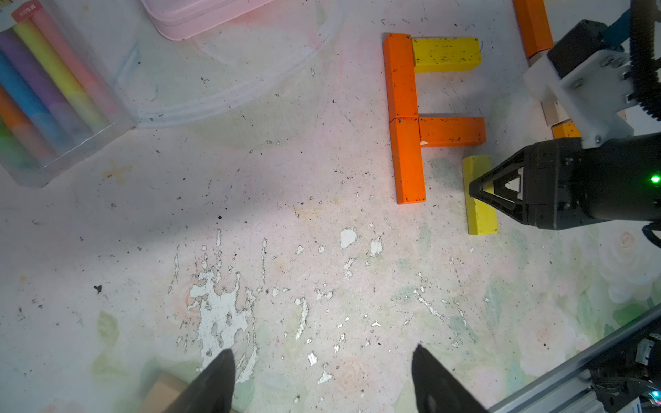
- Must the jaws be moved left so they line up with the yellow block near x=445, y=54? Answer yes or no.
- No
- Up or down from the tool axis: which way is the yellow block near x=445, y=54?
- Up
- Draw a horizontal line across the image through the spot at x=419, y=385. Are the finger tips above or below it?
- Above
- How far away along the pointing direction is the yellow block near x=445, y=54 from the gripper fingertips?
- 10.2 inches
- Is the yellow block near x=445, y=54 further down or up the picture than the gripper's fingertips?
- Up
